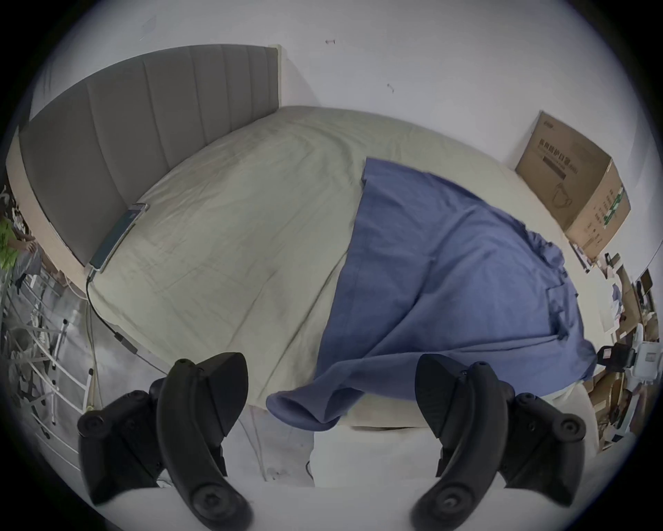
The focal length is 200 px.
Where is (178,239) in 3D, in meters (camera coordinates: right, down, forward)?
(-0.224, -0.039, 0.229)

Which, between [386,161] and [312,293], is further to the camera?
[386,161]

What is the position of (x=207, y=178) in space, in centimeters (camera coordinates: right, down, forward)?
(-25.6, -18.0, 32.5)

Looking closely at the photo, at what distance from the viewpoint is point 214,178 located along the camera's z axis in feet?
1.07

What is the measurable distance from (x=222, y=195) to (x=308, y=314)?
257 mm

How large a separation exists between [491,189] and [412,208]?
0.40 m

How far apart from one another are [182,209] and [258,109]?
2.289 ft

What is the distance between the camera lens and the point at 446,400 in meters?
0.06

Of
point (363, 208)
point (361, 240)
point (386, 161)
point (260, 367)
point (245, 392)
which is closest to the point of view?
point (245, 392)

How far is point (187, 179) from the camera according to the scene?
0.33 meters

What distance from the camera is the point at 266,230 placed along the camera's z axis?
9.83 inches

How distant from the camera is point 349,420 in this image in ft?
0.46

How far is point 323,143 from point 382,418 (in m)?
0.55

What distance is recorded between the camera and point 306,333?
6.93 inches

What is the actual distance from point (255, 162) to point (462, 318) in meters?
0.46

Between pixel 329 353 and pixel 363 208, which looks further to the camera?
pixel 363 208

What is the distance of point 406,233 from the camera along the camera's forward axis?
26.7 cm

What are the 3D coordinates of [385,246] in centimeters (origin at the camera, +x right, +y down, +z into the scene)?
(6.9, -2.6, 24.5)

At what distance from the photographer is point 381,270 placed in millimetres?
223

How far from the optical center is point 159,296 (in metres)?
0.18

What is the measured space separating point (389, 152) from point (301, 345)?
50.4cm

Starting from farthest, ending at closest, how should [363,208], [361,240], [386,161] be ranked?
[386,161] > [363,208] > [361,240]

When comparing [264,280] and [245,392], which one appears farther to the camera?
[264,280]
